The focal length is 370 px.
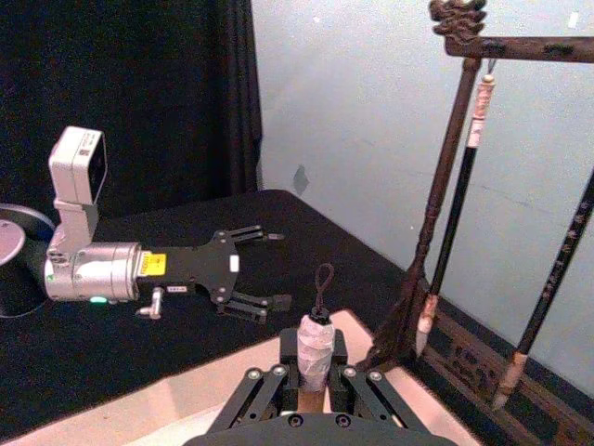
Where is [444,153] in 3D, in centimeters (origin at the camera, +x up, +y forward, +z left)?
(5.7, 29.8, -12.2)

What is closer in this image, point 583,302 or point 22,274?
point 22,274

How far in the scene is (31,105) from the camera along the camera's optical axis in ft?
2.287

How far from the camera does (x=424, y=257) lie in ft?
1.136

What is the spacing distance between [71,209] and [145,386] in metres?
0.222

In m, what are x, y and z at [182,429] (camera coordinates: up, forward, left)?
(-0.195, 0.342, 0.106)

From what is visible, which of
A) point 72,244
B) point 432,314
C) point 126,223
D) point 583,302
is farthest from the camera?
point 126,223

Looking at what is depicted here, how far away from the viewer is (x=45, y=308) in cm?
49.9

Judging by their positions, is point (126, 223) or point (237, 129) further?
point (237, 129)

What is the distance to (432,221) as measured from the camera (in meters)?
0.327

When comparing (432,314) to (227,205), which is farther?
(227,205)

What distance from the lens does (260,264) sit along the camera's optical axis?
61.3 centimetres

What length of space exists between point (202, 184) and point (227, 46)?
34.0cm

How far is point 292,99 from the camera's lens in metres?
0.785

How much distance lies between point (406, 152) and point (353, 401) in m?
0.477

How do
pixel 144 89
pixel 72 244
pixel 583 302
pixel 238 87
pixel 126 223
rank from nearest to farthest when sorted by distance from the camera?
pixel 72 244, pixel 583 302, pixel 126 223, pixel 144 89, pixel 238 87

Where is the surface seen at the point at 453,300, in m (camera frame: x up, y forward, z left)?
(-0.114, 0.535, -0.233)

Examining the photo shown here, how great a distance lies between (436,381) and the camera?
0.402 m

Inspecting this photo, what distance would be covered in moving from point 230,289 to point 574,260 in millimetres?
357

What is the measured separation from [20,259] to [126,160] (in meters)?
0.563

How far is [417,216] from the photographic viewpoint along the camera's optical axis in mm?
559

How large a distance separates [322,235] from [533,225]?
0.364m

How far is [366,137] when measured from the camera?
618 mm
